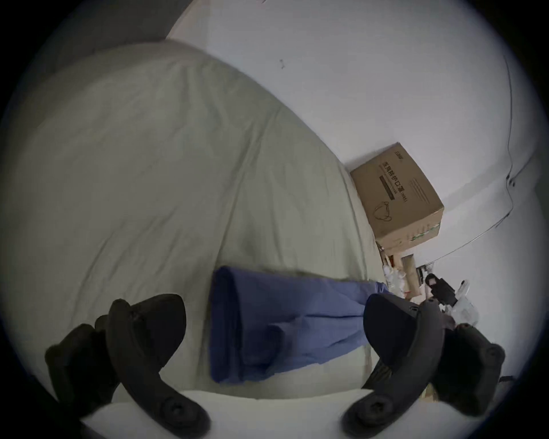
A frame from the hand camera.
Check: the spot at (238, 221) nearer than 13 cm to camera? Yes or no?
No
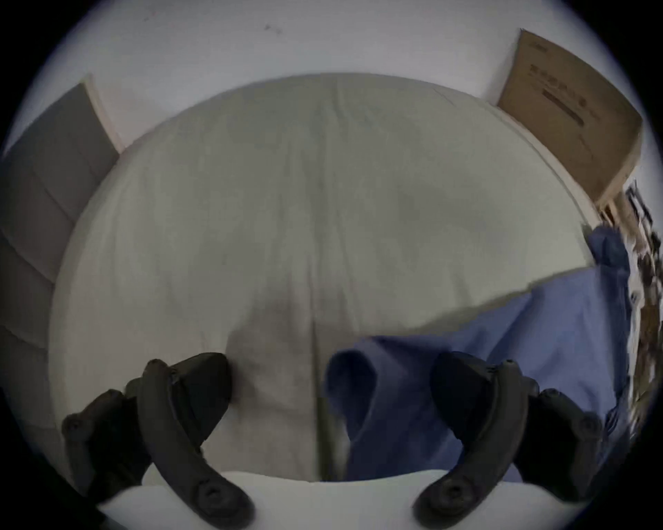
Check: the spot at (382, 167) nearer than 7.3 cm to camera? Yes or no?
No
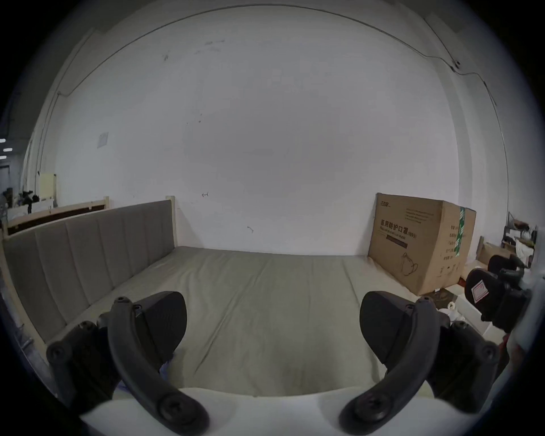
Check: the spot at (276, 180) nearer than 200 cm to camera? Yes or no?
Yes
